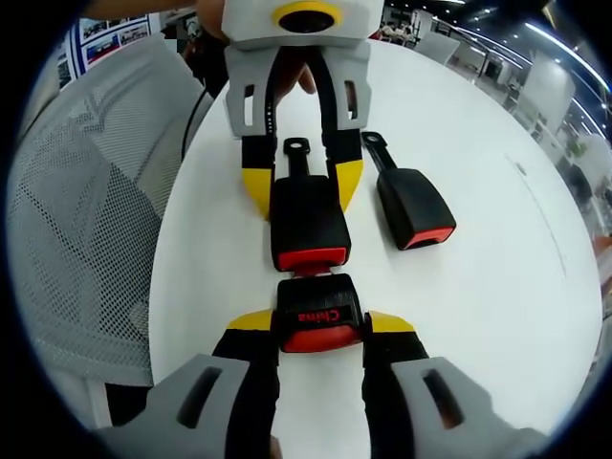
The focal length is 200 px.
The scene depth at the spot at <324, 401> is 9.7cm.
For the spot at <197, 148> versus the spot at <473, 314>, closer to the camera is the spot at <473, 314>.
From the lens, the spot at <456, 257> is about 15.7cm away.
The range from the camera to the spot at <360, 286> is 14.2cm.
